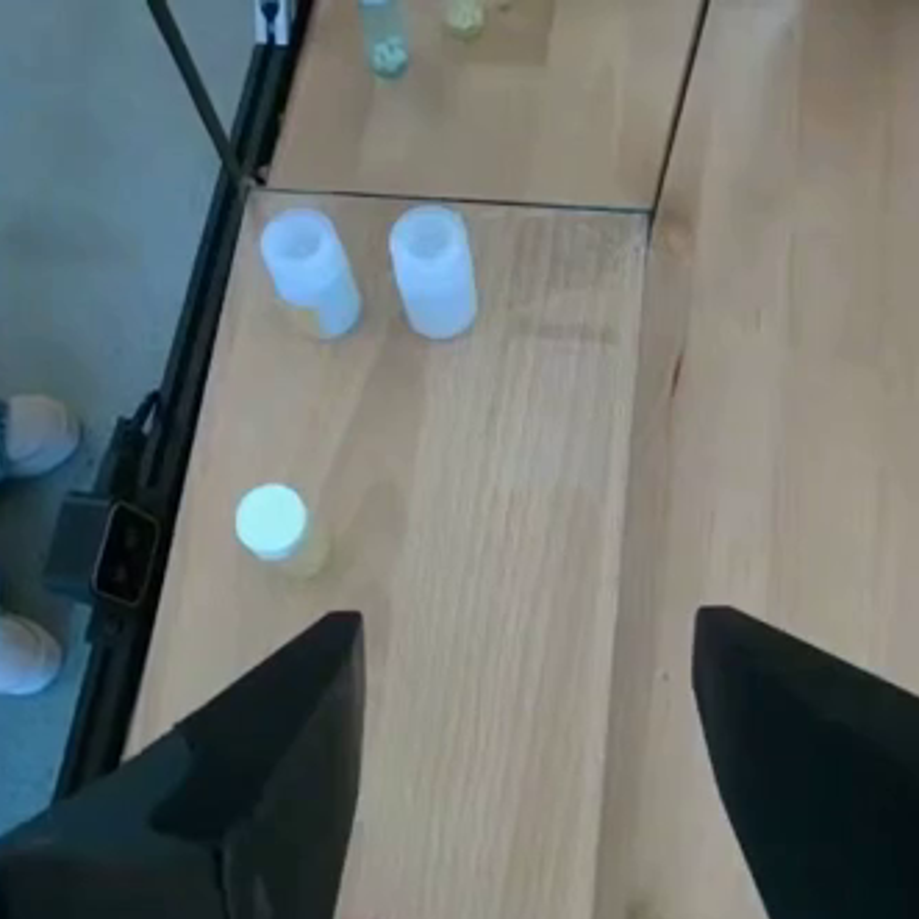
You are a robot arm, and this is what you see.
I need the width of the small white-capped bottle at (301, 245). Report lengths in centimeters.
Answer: about 3.1 centimeters
